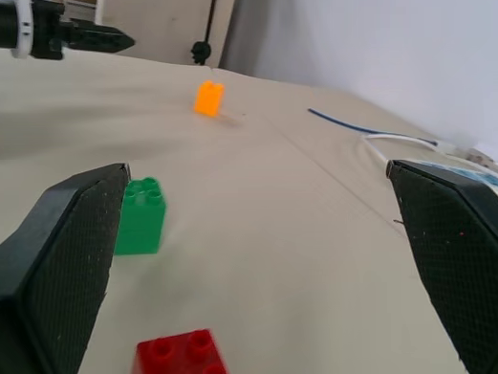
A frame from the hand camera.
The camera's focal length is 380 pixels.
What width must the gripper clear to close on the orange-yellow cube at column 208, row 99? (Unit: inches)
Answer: Around 1.4 in.
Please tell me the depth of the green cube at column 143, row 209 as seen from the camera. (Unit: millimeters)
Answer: Around 234 mm.
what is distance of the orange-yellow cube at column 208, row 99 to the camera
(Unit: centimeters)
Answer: Around 53.1 cm.
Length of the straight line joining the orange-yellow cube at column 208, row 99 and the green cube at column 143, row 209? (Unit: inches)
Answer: Around 12.4 in.
